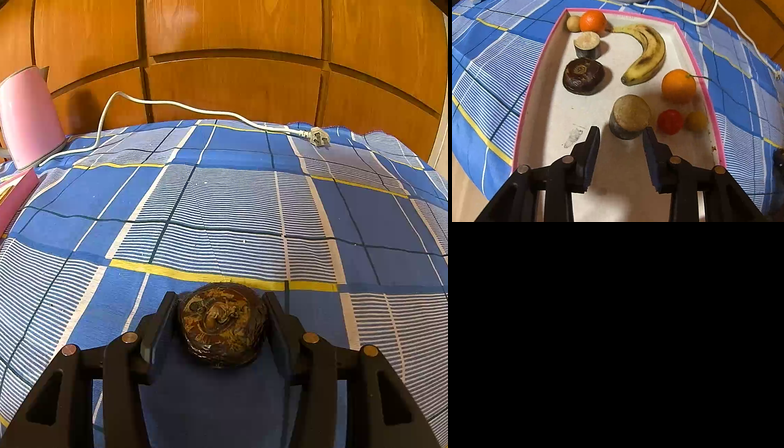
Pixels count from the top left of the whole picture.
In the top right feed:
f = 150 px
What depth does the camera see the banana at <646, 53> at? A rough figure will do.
0.18 metres, roughly.
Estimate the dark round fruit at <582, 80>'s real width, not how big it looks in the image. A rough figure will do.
Around 0.04 metres across.
